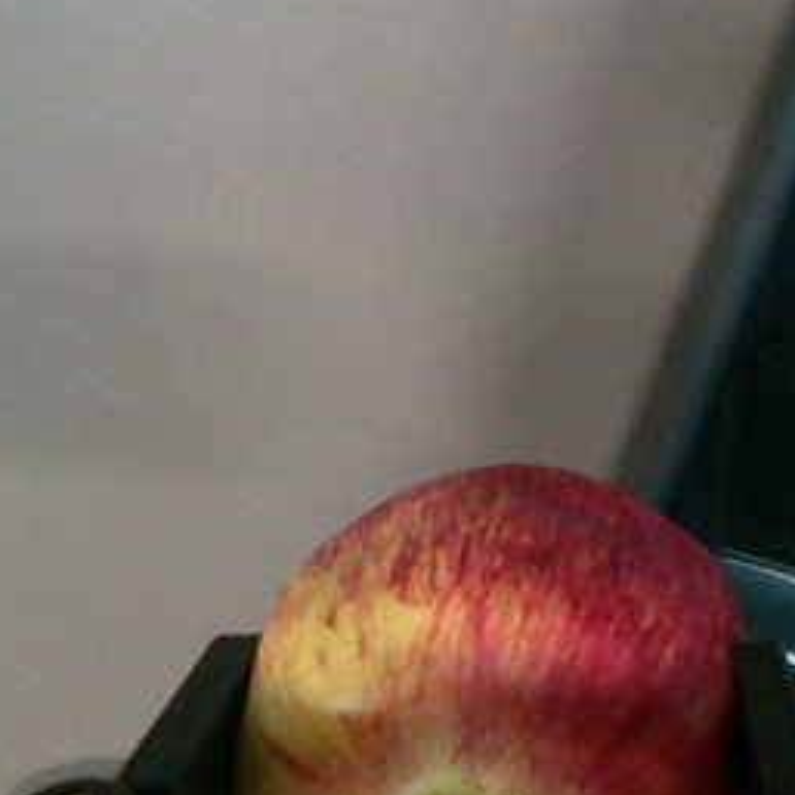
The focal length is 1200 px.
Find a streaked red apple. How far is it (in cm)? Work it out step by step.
Position in the image: (487, 762)
Opposite edges: (246, 734), (728, 745)
Size in pixels = √((728 - 246)² + (745 - 734)²) = 482 px
Actual size ≈ 5.5 cm
Distance from the camera = focal length · actual size / size in pixels = 1200 · 5.5 / 482 = 13.7 cm
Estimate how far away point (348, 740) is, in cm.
12.9
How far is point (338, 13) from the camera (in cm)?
35.6
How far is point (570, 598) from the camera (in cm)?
13.8
